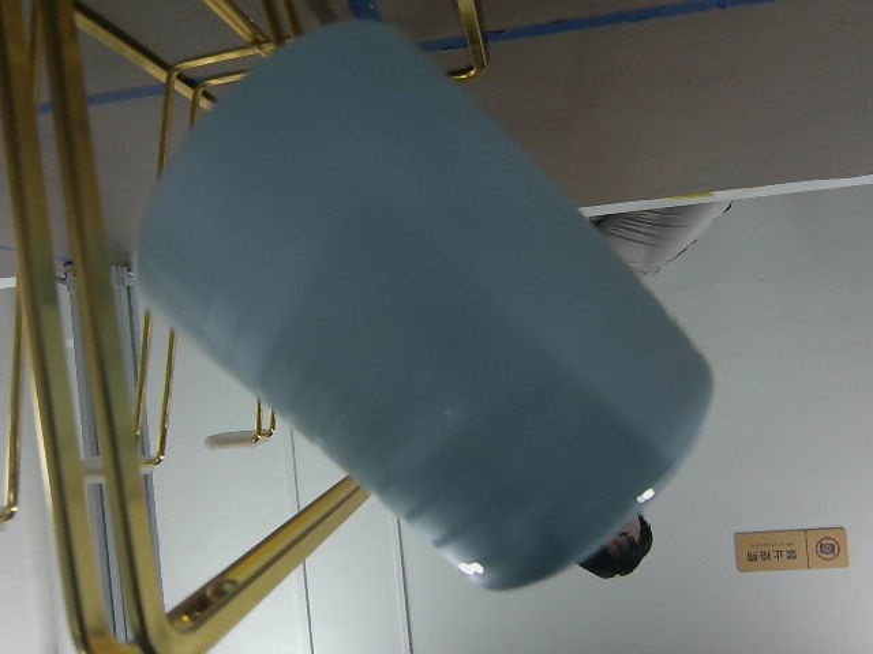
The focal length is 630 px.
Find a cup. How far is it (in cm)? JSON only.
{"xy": [409, 312], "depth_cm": 11.3}
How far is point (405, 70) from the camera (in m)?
0.119
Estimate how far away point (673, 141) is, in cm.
43.8
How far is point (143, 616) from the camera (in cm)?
9.9
